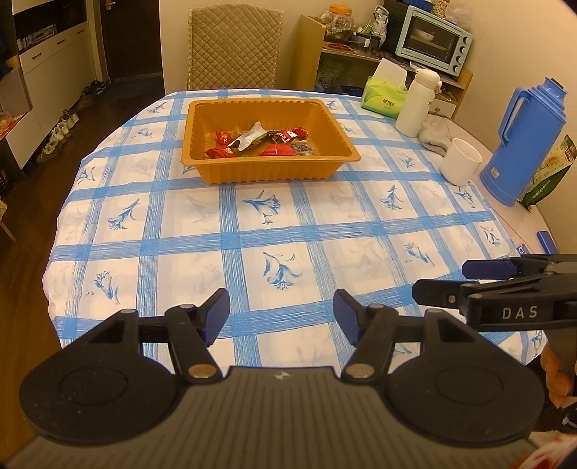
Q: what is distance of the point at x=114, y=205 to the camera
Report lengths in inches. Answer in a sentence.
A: The point at x=114, y=205 is at a depth of 14.7in.
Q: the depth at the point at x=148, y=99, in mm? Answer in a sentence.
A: The point at x=148, y=99 lies at roughly 2135mm from the camera.
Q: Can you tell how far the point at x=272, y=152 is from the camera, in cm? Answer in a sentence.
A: The point at x=272, y=152 appears at a camera distance of 42.4cm.
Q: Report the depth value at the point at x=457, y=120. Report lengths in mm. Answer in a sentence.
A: Along the camera's viewing axis, the point at x=457, y=120 is 1235mm out.
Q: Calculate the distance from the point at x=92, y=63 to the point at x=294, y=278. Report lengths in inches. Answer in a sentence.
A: The distance of the point at x=92, y=63 from the point at x=294, y=278 is about 129.9in.
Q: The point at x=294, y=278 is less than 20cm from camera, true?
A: no
